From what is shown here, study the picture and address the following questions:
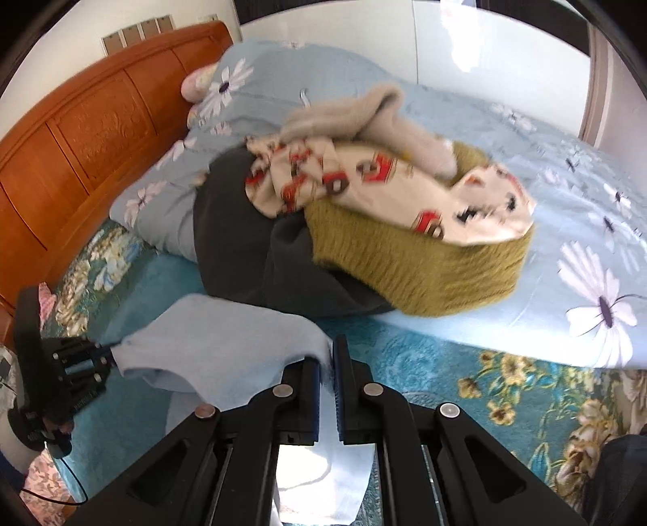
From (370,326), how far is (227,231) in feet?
0.70

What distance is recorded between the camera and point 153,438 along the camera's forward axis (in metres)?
0.24

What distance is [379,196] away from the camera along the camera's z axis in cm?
24.1

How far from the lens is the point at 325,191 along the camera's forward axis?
25.2 cm

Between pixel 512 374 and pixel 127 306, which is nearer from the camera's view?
pixel 512 374

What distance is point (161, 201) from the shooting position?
1.491ft

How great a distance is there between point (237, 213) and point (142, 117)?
0.92 meters

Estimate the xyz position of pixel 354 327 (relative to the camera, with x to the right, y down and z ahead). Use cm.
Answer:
(3.8, 6.0, 30.1)

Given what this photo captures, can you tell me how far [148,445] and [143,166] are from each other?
3.249 feet

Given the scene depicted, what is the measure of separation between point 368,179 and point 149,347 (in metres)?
0.25

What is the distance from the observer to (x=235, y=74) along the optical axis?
0.58 meters

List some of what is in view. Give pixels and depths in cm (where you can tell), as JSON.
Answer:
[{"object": "light blue quilt", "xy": [566, 243]}, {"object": "orange-brown wooden headboard", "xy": [93, 134]}, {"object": "bed", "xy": [465, 364], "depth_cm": 24.5}, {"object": "dark grey garment", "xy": [243, 251], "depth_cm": 29.4}, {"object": "olive knitted sweater", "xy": [425, 271], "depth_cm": 23.8}]

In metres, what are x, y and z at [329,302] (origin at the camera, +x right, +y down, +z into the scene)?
(0.006, 0.023, 0.238)

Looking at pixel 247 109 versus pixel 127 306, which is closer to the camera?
pixel 127 306

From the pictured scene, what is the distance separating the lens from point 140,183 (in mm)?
559

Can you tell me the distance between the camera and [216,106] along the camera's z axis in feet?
2.00

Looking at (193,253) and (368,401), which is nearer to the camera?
(368,401)

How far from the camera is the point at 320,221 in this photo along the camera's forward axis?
0.24 metres
